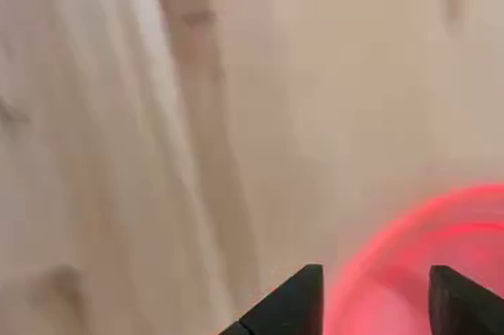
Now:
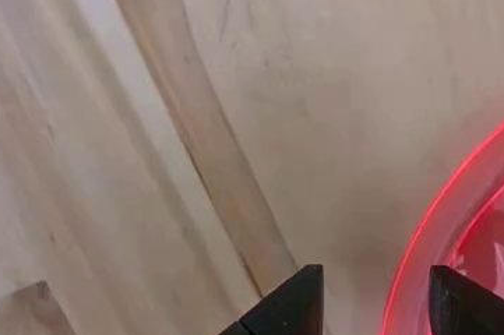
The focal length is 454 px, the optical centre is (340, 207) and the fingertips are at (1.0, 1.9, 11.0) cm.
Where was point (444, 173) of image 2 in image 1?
[374, 236]
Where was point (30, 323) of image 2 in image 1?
[54, 298]
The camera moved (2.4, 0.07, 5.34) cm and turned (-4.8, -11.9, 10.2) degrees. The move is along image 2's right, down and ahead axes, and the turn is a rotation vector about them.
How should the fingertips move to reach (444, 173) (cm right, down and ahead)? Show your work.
In image 1: (374, 236)
Lens distortion: small
Corrected for the turn = (374, 236) rotated by (4.8, 11.9, -10.2) degrees = (473, 183)
Disparity in x = 473 - 444 = 29 px
Pixels from centre = 473 - 340 = 133 px
Depth = (focal length × move right - pixels from centre × move ahead) / disparity = (454 × 2.4 - 133 × 5.34) / 29 = (1089.6 - 710.22) / 29 = 379.38 / 29 = 13.1 cm
Right of the camera = (x - centre x) × depth / focal length = (444 - 340) × 13.1 / 454 = 3.0 cm
Down from the camera = (y - centre y) × depth / focal length = (173 - 207) × 13.1 / 454 = -1.0 cm
Offset = (right, down, depth) - fingertips = (3.0, -1.0, 13.1) - (1.0, 1.9, 11.0) = (2.0, -2.9, 2.1) cm
Between the fingers? no
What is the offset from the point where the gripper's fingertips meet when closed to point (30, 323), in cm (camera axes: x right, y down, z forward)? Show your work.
In image 1: (54, 298)
Lens distortion: small
Corrected for the turn = (54, 298) rotated by (4.8, 11.9, -10.2) degrees = (189, 288)
Disparity in x = 189 - 30 = 159 px
Pixels from centre = 189 - 340 = -151 px
Depth = (focal length × move right - pixels from centre × move ahead) / disparity = (454 × 2.4 - (-151) × 5.34) / 159 = (1089.6 - (-806.34)) / 159 = 1895.94 / 159 = 11.9 cm
Right of the camera ≈ -8.3 cm
Down from the camera ≈ 3.1 cm
Offset = (right, down, depth) - fingertips = (-8.3, 3.1, 11.9) - (1.0, 1.9, 11.0) = (-9.3, 1.2, 0.9) cm
Between the fingers? no
